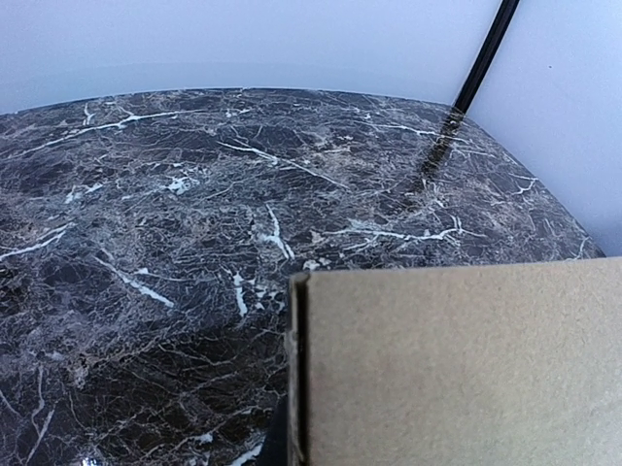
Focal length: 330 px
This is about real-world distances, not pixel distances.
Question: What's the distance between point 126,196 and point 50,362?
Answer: 17.7cm

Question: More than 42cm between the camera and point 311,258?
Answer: no

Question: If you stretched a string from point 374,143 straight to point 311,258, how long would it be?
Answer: 26.4cm

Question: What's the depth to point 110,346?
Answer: 20.1cm

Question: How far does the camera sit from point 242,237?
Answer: 29.9cm

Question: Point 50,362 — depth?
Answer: 17.6cm

